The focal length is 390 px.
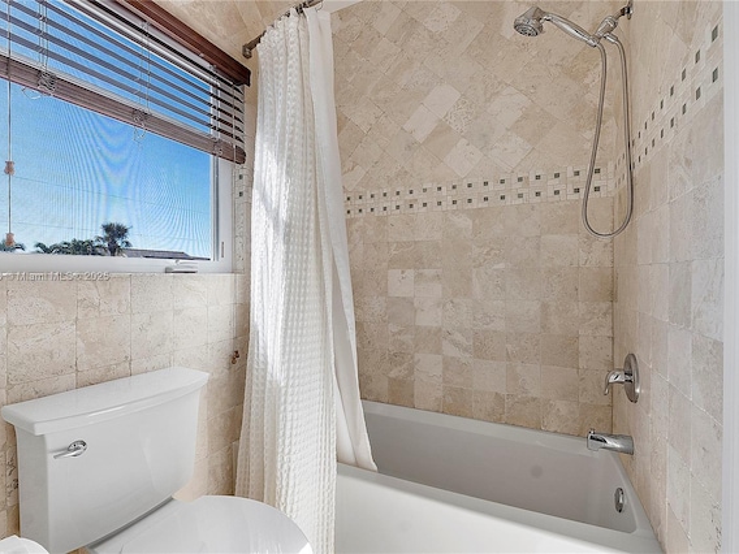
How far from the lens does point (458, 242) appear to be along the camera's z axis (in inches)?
75.5

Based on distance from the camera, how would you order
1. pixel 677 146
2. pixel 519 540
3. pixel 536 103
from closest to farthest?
pixel 677 146, pixel 519 540, pixel 536 103

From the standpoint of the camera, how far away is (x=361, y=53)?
82.7 inches

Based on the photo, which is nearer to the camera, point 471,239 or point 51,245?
point 51,245

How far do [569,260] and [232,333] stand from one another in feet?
4.88

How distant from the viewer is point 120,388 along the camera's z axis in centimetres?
113

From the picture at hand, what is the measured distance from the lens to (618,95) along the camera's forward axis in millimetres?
1591

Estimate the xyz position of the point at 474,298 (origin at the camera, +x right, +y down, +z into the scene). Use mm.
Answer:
(495, 102, 1878)

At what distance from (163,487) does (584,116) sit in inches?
81.8

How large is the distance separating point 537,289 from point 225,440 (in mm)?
1507

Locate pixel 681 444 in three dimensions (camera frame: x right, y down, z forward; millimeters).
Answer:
(664, 357, 856)

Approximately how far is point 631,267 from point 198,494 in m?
1.82

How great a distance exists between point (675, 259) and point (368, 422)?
1547 mm

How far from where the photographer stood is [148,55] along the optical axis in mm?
1418

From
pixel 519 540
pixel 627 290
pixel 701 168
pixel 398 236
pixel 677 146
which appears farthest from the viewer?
pixel 398 236

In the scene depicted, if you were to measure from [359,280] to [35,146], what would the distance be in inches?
57.0

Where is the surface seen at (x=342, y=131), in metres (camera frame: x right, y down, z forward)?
(-0.15, -0.81, 2.17)

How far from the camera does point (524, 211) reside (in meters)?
1.78

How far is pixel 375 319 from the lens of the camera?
2.12 meters

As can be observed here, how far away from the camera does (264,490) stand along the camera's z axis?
1424 millimetres

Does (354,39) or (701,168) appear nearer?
(701,168)

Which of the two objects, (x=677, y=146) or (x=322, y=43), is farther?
(x=322, y=43)

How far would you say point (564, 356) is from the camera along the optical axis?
1.73 meters
